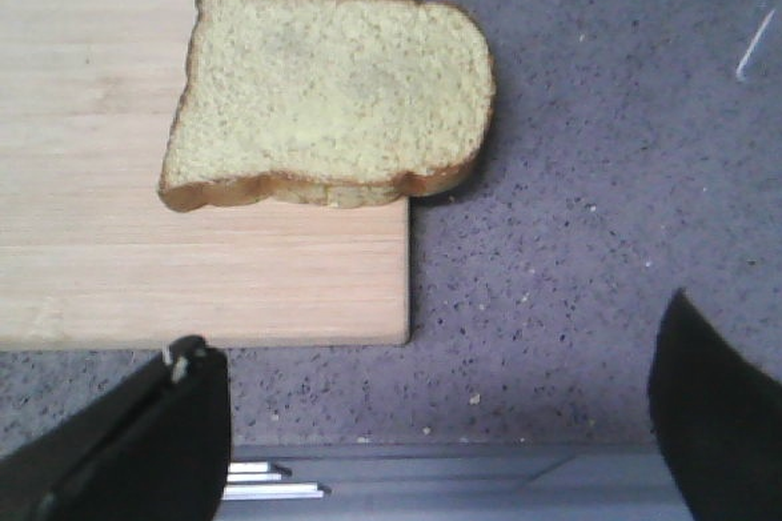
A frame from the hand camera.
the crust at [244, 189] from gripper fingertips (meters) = 0.185
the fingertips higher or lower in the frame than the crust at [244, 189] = lower
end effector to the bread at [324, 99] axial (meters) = 0.193
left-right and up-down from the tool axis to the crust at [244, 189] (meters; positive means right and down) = -0.080, 0.024
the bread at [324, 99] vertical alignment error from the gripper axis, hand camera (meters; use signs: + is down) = -0.009
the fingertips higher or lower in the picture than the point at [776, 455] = higher
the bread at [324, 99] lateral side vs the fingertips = left
